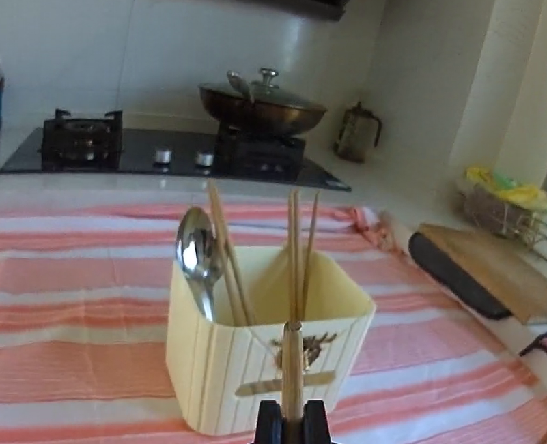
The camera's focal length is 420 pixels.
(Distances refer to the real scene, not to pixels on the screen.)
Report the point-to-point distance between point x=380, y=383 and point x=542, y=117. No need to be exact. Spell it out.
Eighty-nine centimetres.
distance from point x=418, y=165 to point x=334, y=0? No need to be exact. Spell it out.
Fifty-six centimetres.
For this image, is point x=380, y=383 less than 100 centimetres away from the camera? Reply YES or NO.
YES.
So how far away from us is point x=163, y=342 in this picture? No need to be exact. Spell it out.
Forty-four centimetres.
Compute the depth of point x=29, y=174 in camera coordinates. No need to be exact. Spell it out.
Sixty-nine centimetres.
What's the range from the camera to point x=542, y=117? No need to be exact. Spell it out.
Ninety-three centimetres.
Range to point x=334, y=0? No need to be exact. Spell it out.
One hundred fifteen centimetres.
